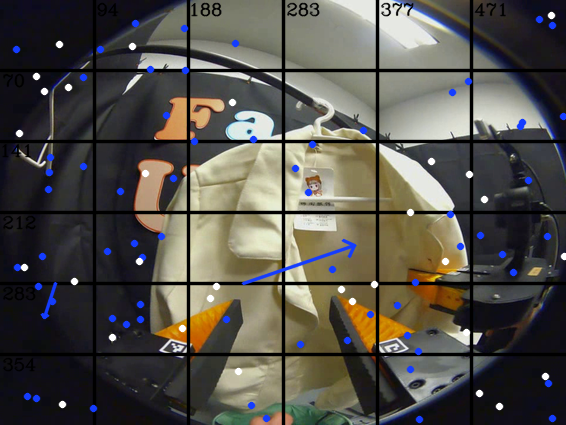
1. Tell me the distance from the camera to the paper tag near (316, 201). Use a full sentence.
The camera is separated from the paper tag near (316, 201) by 22.6 cm.
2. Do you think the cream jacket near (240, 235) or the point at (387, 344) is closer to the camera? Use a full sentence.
Weighing the cream jacket near (240, 235) against the point at (387, 344) for camera distance, the nearer is the point at (387, 344).
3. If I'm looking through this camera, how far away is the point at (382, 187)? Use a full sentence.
Measured from the camera, the point at (382, 187) is 23.1 cm away.
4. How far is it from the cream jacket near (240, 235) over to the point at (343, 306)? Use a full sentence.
As the crow flies, the cream jacket near (240, 235) to the point at (343, 306) is 12.9 cm.
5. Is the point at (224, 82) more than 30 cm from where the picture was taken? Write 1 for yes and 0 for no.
1
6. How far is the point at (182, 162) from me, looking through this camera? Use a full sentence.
Judging by eye, the point at (182, 162) is 64.9 cm from the camera.
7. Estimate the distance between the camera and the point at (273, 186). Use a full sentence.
The camera is separated from the point at (273, 186) by 21.0 cm.
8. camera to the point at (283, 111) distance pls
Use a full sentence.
Judging by eye, the point at (283, 111) is 83.9 cm from the camera.
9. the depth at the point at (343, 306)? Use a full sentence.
In camera coordinates, the point at (343, 306) has a depth of 12.1 cm.
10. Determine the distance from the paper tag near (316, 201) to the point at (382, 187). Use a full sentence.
A straight line from the paper tag near (316, 201) to the point at (382, 187) would be 9.8 cm long.
